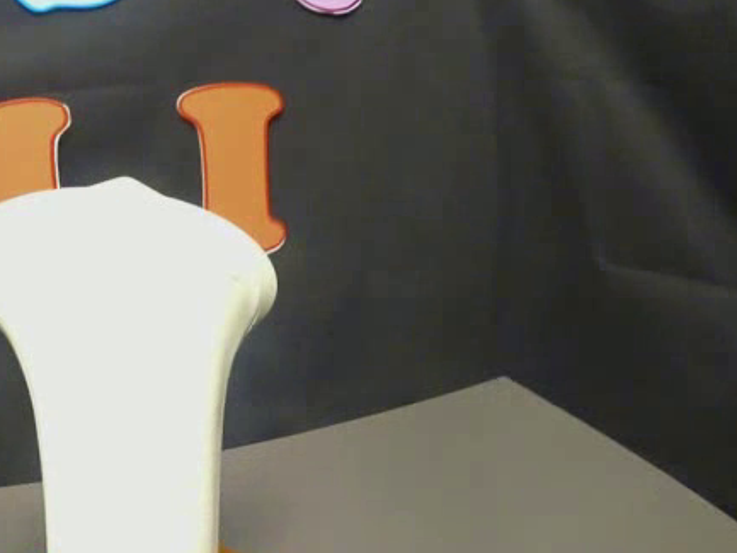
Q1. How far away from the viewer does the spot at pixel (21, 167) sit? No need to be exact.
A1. 69 centimetres

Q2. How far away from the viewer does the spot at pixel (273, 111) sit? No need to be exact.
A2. 91 centimetres

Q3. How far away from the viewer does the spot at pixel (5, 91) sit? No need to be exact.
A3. 65 centimetres

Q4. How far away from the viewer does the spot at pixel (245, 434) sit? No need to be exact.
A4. 102 centimetres

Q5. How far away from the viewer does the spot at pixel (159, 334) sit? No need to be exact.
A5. 12 centimetres

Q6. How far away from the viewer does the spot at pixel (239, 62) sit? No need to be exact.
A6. 86 centimetres

